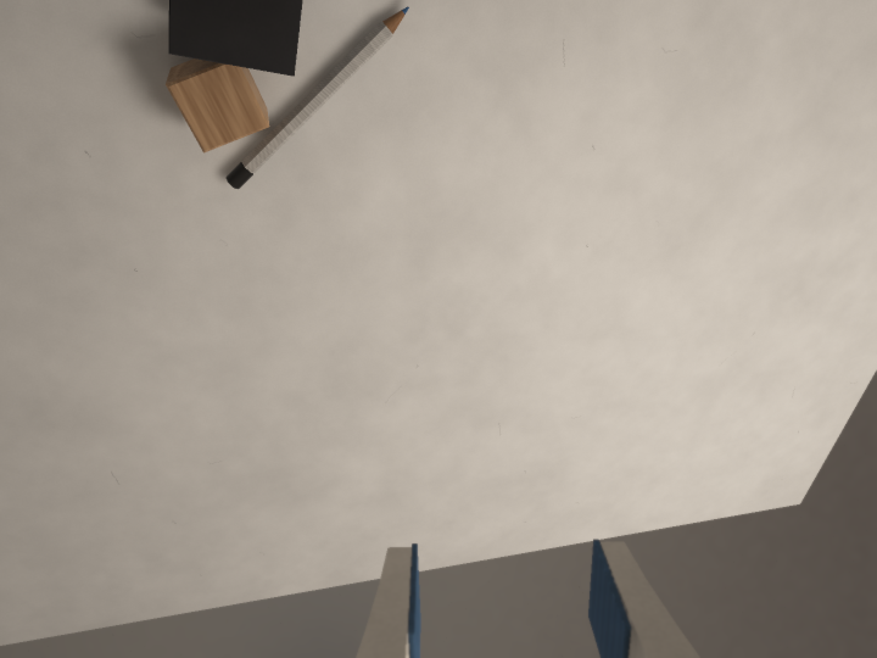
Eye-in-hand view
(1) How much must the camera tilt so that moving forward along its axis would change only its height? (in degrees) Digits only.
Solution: 38
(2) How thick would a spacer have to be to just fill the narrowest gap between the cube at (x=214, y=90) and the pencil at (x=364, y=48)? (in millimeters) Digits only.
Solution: 9
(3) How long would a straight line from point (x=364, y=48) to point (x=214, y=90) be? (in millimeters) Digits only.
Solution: 82
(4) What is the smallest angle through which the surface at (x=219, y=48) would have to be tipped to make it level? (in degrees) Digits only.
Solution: 0
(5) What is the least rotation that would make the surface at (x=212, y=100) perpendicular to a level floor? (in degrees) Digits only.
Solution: 90
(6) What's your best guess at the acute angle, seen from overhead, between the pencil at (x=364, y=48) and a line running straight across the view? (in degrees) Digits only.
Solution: 40
